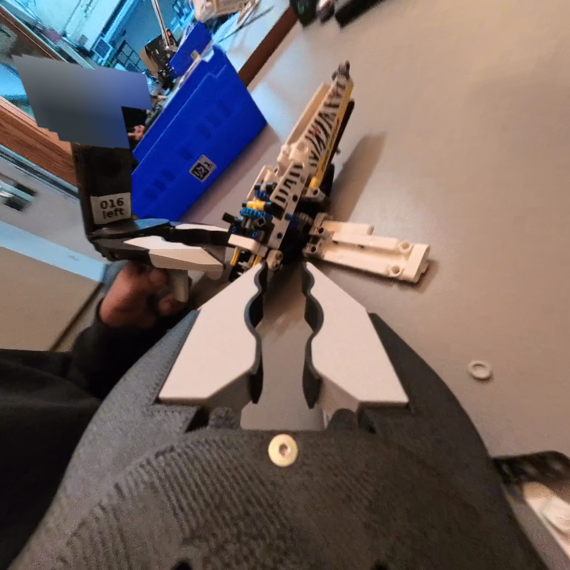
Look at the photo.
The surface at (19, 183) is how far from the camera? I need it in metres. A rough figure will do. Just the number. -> 3.4
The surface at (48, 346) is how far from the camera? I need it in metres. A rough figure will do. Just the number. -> 3.5
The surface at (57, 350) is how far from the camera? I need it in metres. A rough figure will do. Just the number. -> 3.5
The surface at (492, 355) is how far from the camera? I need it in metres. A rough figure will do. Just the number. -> 0.1
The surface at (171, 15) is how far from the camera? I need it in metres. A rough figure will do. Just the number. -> 4.1
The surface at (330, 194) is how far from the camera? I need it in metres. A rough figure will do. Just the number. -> 0.2
